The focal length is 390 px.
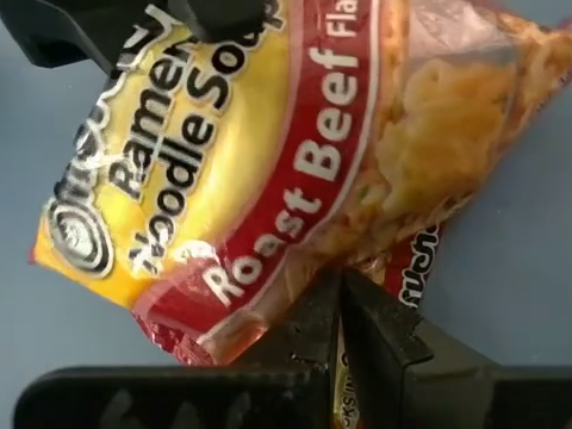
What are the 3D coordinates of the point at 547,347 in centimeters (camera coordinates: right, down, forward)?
(6.9, 3.5, 9.7)

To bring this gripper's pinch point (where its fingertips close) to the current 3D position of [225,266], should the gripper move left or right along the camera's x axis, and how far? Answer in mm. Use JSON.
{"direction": "left", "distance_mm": 30}

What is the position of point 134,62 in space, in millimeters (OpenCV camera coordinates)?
(-36, -37, 95)

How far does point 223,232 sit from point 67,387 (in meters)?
0.061

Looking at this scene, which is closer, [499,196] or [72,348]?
[499,196]

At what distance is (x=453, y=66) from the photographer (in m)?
0.088

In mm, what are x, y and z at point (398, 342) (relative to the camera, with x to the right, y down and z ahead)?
(19, 22, 64)

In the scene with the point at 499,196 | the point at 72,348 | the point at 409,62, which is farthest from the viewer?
the point at 72,348

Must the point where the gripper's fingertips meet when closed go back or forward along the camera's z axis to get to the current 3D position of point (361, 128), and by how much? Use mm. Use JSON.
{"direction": "back", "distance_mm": 18}

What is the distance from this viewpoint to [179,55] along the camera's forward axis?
0.302ft

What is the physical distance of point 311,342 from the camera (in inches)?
2.55

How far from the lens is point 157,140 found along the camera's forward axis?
9.5 cm

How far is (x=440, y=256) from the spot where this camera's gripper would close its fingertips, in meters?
0.031

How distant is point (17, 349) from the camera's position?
158 mm

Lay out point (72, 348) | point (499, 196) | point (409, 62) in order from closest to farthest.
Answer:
point (409, 62) < point (499, 196) < point (72, 348)

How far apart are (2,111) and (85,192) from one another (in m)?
0.143

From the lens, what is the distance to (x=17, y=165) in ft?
0.611

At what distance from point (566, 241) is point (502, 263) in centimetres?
1.8

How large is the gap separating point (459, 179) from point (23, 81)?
0.704 feet

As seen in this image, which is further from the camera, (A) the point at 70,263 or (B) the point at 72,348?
(B) the point at 72,348

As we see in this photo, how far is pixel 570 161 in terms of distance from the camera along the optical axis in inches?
4.15

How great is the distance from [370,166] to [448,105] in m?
0.023

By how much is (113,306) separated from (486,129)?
13.8cm

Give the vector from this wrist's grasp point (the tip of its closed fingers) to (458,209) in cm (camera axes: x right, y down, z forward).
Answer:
(3.6, -2.2, 0.4)

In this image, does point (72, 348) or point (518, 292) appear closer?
point (518, 292)

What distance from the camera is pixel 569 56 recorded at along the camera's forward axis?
0.092 metres

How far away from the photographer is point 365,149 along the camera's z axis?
0.092 metres
